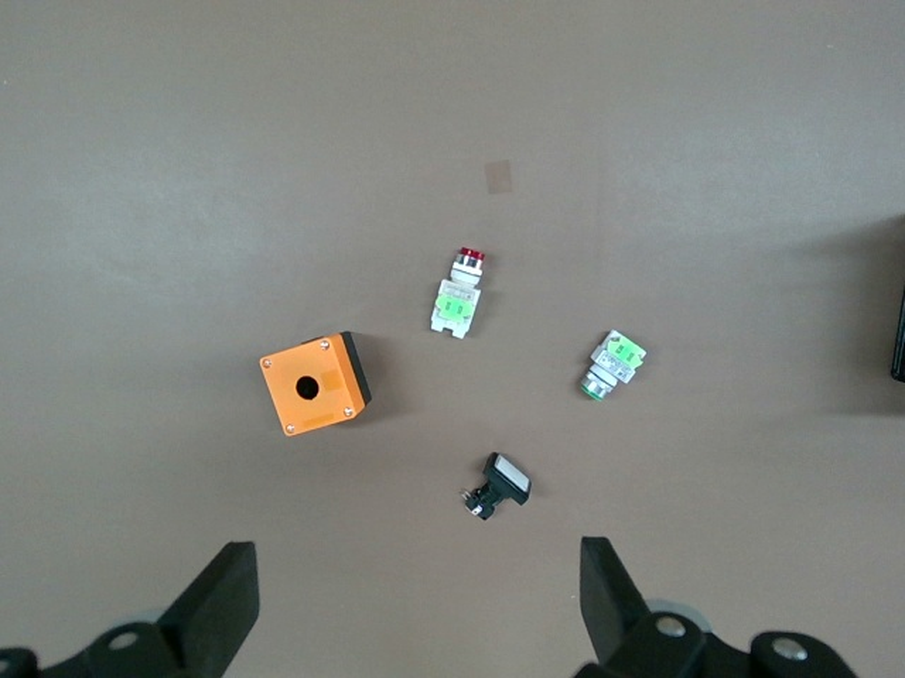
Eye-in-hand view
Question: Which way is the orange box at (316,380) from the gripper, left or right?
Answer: Left.

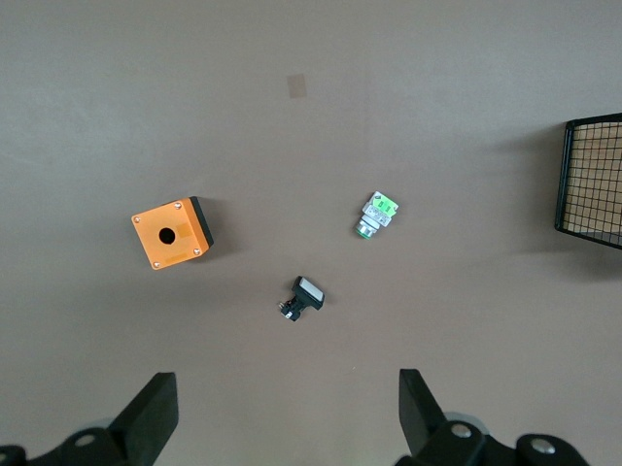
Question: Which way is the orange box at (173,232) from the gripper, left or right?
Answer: Left.

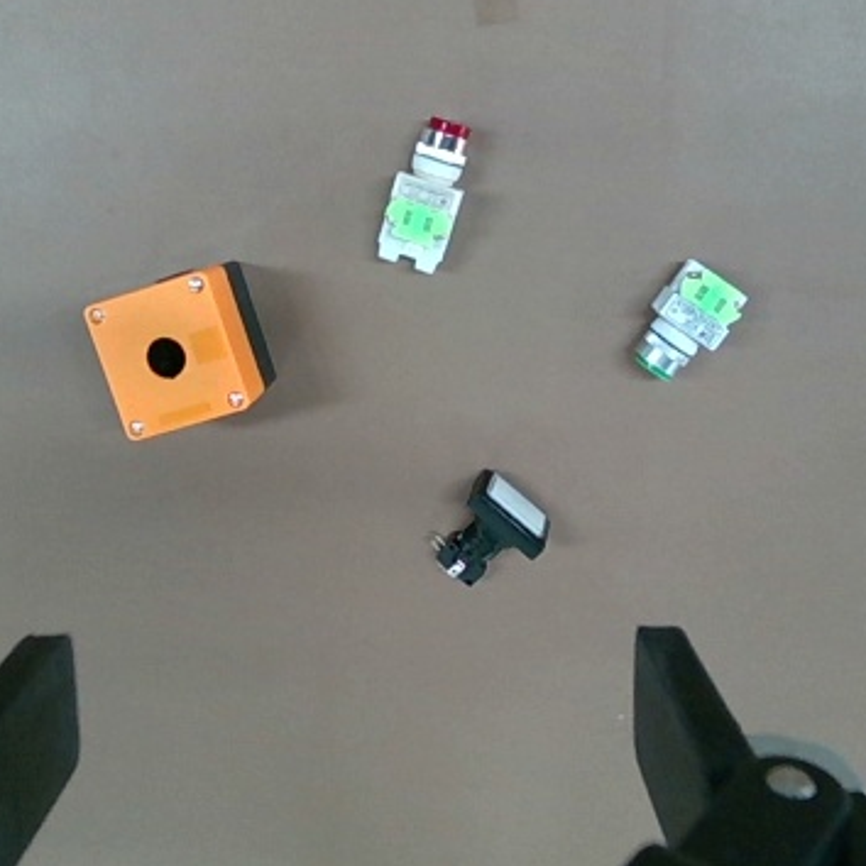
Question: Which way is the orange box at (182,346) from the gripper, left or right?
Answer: Left.

